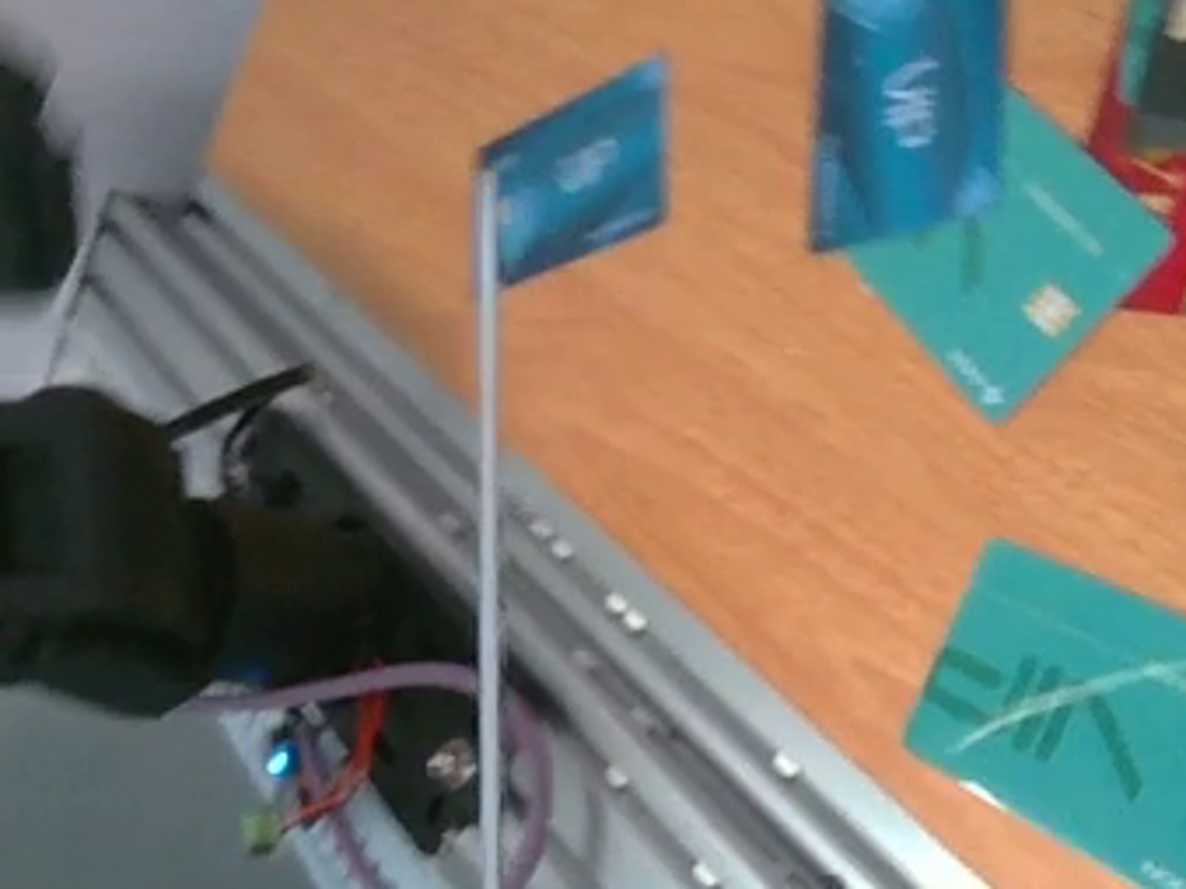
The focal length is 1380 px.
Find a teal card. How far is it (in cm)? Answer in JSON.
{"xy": [1121, 722], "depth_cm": 28.6}
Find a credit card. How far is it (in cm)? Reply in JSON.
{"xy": [911, 75], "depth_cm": 33.9}
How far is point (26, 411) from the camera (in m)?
0.39
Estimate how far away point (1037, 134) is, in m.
0.31
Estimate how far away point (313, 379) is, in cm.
53.0
